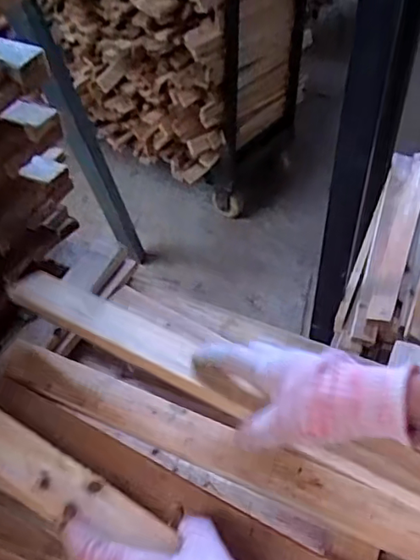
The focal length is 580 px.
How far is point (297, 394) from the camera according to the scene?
40.3cm

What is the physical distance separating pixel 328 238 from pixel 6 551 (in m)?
0.713

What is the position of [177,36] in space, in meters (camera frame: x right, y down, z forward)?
(-0.077, -0.588, 1.498)

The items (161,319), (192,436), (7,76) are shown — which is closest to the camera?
(192,436)

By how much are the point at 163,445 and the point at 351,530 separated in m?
0.180

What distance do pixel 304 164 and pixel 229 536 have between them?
1542mm

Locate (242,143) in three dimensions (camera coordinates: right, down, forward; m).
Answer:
(0.098, -0.394, 1.749)

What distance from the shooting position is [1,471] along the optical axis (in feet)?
1.584

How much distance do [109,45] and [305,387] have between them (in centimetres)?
144.2

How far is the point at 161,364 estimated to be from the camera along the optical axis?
488mm

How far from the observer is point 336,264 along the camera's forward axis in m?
1.033

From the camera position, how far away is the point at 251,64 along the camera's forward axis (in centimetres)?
163.7

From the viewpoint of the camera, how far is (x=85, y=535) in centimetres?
43.0

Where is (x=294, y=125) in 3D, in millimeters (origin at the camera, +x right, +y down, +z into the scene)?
(258, -462, 1810)

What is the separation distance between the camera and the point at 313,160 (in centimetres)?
186.8

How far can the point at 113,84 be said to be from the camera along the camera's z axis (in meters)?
1.686

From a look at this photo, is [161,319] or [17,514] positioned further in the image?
[161,319]

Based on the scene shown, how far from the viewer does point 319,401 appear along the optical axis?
1.305 ft

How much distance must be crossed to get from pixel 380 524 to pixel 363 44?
610mm

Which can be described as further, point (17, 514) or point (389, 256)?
point (389, 256)

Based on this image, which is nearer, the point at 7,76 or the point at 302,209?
the point at 7,76

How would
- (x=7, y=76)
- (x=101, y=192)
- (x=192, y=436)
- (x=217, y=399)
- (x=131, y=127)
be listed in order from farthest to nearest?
(x=131, y=127), (x=101, y=192), (x=7, y=76), (x=192, y=436), (x=217, y=399)

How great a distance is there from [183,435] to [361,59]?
1.862 ft
